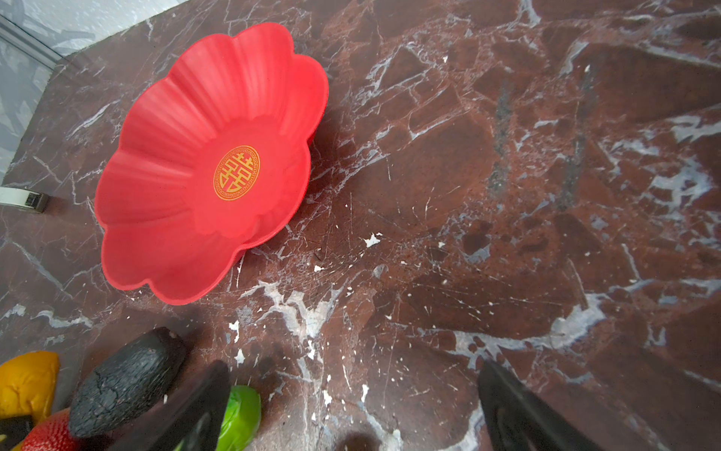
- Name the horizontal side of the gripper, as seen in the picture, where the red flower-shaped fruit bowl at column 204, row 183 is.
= left
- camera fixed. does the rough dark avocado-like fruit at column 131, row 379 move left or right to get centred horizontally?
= right
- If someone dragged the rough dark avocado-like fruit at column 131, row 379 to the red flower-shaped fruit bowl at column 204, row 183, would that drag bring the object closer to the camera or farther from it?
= farther
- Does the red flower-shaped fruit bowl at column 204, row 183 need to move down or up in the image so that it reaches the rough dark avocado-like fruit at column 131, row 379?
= down
